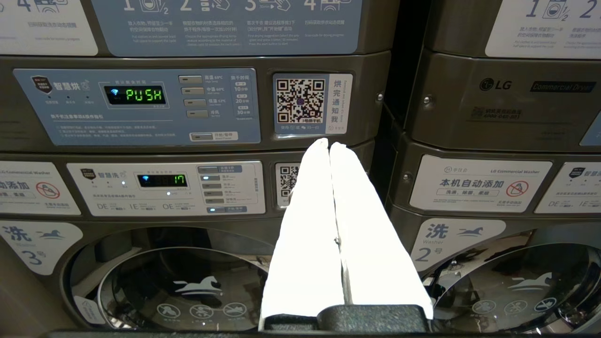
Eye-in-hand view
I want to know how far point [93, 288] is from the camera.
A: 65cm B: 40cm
A
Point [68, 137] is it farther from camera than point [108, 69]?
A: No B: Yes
B
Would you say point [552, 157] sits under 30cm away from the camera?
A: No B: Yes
A
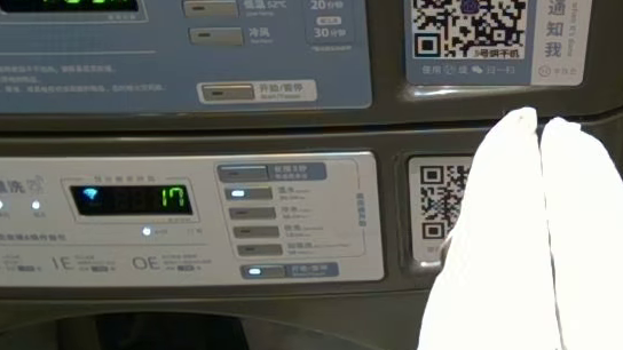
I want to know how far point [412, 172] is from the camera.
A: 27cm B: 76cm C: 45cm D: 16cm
C
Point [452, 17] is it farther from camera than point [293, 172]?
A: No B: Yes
A
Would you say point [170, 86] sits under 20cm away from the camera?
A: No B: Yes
A
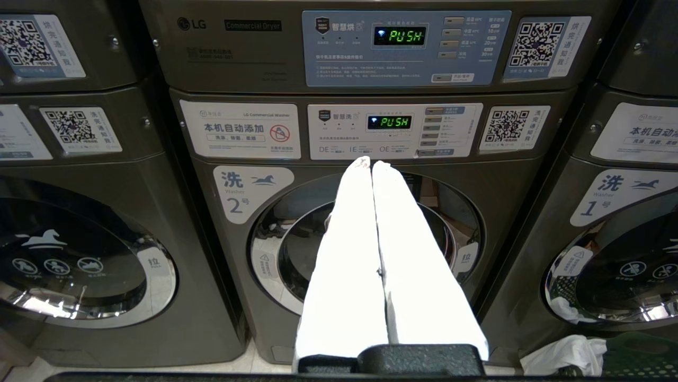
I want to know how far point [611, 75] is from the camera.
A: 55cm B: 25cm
A
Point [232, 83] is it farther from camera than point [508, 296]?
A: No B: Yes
A
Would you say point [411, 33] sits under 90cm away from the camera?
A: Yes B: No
A
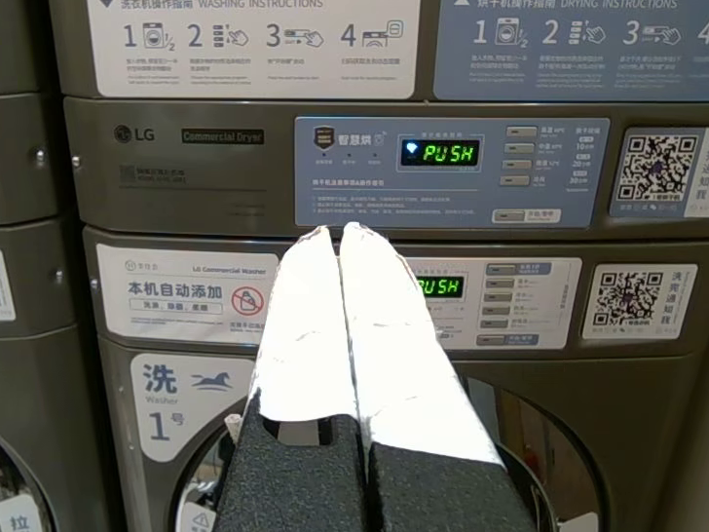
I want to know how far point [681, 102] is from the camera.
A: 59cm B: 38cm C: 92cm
A
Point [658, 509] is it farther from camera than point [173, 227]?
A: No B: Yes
B
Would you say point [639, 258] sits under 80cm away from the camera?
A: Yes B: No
A
